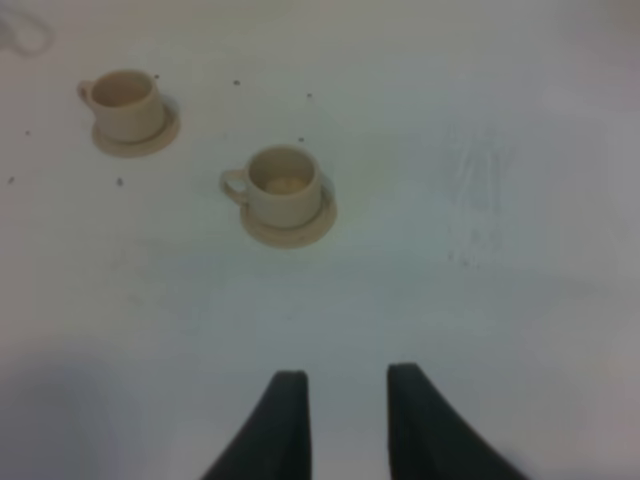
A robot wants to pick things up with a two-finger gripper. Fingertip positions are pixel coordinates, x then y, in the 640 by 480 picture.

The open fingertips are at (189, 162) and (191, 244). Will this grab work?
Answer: No

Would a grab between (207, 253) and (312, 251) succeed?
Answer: No

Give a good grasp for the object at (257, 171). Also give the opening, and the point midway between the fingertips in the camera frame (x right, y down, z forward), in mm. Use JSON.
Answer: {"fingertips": [[232, 210], [337, 194]], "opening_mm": 82, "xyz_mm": [-25, -32, 467]}

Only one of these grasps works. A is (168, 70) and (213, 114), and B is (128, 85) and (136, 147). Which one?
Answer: B

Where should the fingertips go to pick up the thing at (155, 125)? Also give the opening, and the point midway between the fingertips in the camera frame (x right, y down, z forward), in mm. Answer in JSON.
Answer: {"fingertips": [[87, 125], [170, 104]], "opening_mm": 73, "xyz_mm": [-167, -114, 538]}

